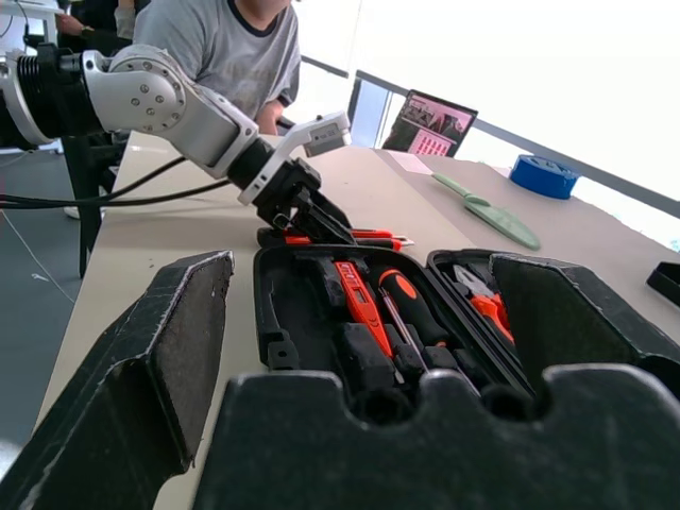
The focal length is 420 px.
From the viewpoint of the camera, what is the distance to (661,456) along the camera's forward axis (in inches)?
1.65

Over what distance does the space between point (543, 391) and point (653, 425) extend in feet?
0.035

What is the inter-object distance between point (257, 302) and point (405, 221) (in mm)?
289

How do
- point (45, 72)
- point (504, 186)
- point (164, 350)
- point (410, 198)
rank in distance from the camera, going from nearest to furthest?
point (164, 350)
point (45, 72)
point (410, 198)
point (504, 186)

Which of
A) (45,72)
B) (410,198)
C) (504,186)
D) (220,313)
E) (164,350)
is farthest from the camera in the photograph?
(504,186)

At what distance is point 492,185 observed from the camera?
2.467ft

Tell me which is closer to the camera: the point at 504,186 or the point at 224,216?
the point at 224,216

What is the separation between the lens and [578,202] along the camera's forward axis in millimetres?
775

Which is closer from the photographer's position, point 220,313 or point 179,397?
point 179,397

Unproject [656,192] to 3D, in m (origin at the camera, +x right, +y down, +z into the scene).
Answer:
(0.653, -0.119, 0.865)

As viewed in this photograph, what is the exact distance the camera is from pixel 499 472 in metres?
0.040

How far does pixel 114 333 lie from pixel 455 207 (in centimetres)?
58.0

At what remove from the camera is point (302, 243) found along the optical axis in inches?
13.48

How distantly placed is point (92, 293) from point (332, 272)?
0.546 ft

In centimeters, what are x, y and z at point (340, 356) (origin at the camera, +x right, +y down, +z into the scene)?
(0.2, 6.6, 26.3)

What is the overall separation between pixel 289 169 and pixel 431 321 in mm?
170

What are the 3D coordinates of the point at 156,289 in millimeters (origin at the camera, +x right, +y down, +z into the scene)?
(-30, 6, 70)

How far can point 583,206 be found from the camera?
76.0 cm

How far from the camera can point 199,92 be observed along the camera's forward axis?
1.064 ft

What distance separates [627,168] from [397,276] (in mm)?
841

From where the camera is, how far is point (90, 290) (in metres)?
0.282

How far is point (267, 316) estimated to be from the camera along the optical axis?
10.16 inches

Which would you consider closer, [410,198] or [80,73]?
[80,73]
